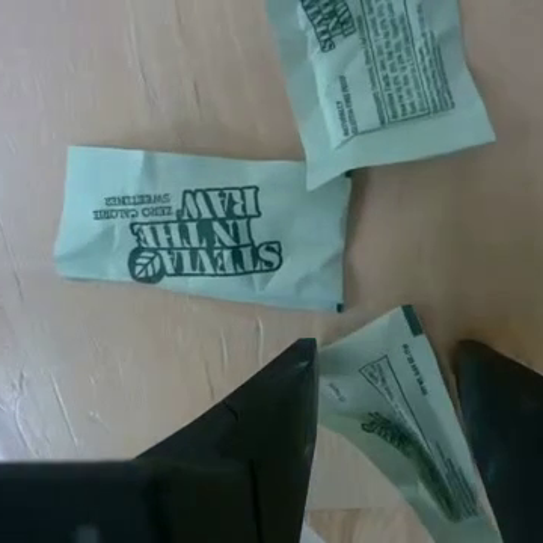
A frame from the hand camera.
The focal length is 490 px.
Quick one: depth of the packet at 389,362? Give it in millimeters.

108

